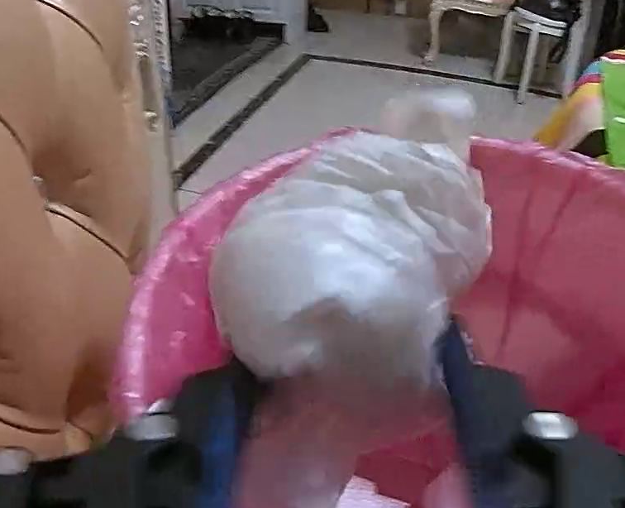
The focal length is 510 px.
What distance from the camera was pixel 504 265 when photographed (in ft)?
0.901

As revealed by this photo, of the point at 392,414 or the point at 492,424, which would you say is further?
the point at 392,414

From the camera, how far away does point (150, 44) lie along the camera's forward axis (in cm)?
43.4

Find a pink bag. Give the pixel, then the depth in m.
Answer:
[586, 242], 0.234 m

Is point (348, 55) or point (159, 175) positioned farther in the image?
point (348, 55)

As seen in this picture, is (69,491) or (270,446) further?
(270,446)

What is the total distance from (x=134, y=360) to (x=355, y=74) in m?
2.693

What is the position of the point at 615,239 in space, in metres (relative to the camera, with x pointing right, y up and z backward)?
(0.149, 0.004, -0.220)

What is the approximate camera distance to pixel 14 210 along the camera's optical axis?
0.195 metres

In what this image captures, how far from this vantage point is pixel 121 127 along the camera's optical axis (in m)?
0.312

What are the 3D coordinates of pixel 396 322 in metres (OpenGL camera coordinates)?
(0.017, -0.014, -0.105)

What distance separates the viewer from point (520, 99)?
236.8 centimetres

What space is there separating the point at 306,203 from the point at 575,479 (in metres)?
0.080

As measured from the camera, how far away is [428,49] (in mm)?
2910

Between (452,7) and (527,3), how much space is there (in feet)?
1.469

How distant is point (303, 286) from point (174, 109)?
7.373 ft

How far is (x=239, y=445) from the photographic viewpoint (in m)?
0.092

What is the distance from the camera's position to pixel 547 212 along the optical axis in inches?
9.59
